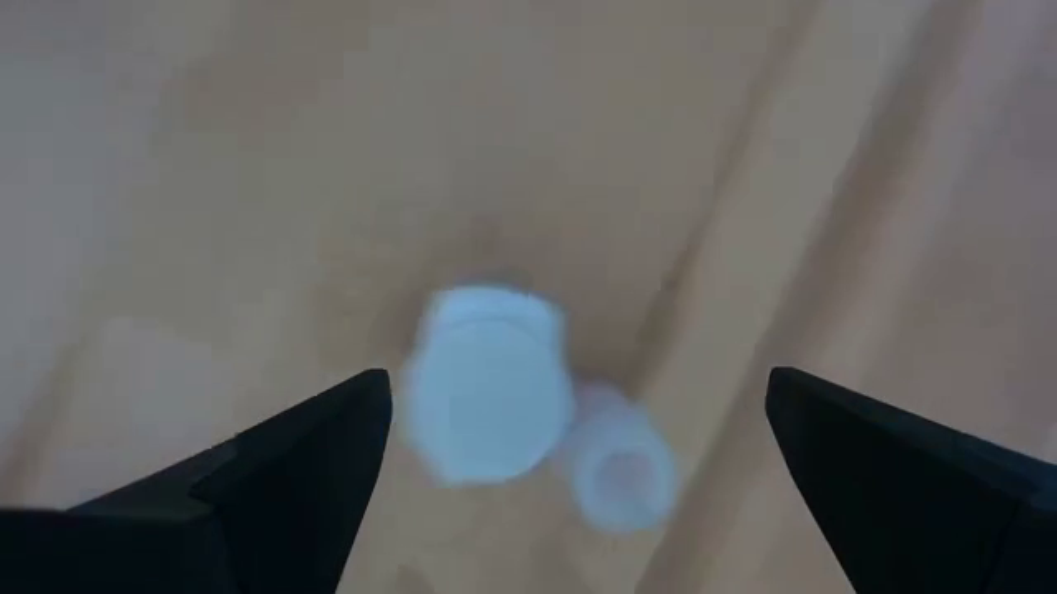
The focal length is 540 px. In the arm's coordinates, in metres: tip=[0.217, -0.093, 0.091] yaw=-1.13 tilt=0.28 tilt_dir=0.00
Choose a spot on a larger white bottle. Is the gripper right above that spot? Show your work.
Larger white bottle: at (484, 405)
Going straight down, the gripper lands at: (569, 378)
Gap right in the image ~ -0.020 m
Gap up in the image ~ -0.005 m
Image right, in the arm's axes = (cos(yaw), sin(yaw)) = (cos(-1.13), sin(-1.13)) = (0.427, -0.904)
Image up, in the arm's axes = (-sin(yaw), cos(yaw)) = (0.904, 0.427)
Move = gap right * image right + gap up * image up = -0.020 * (0.427, -0.904) + (-0.005) * (0.904, 0.427) = (-0.013, 0.016) m
Target = tip + move = (0.217, -0.093) + (-0.013, 0.016) = (0.204, -0.077) m
Length of the move = sqrt((-0.013)**2 + 0.016**2) = 0.021 m
Lined up (within 0.02 m)? 0.021 >= 0.02, so no
